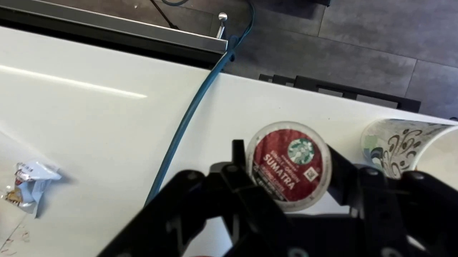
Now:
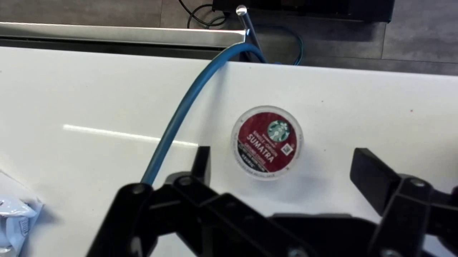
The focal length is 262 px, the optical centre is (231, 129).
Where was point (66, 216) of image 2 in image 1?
[80, 178]
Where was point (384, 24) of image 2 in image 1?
[324, 6]
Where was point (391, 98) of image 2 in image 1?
[319, 110]
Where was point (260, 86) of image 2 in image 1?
[240, 94]
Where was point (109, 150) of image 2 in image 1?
[120, 129]
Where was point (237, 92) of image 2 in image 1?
[224, 96]
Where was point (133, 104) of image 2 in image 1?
[141, 96]
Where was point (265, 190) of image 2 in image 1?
hidden
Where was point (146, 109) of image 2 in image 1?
[152, 101]
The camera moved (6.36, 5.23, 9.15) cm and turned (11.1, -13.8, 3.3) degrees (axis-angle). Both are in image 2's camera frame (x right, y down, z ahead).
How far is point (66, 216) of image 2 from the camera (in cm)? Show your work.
Match in image 1: (80, 178)
Lens distortion: small
Corrected for the turn = (80, 178) rotated by (-11.1, 13.8, -3.3) degrees = (154, 232)
Disparity in x = 154 - 66 = 88 px
Pixels from centre = 154 - 231 = -77 px
Depth = (focal length × move right - pixels from centre × move ahead) / disparity = (262 × 6.36 - (-77) × 9.15) / 88 = (1666.32 - (-704.55)) / 88 = 2370.87 / 88 = 26.9 cm
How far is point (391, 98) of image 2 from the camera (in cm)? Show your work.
Match in image 1: (319, 110)
Lens distortion: small
Corrected for the turn = (319, 110) rotated by (-11.1, 13.8, -3.3) degrees = (398, 154)
Disparity in y = 154 - 98 = 56 px
Pixels from centre = 154 - 129 = 25 px
Depth = (focal length × move down - pixels from centre × move ahead) / disparity = (262 × 5.23 - 25 × 9.15) / 56 = (1370.26 - 228.75) / 56 = 1141.51 / 56 = 20.4 cm
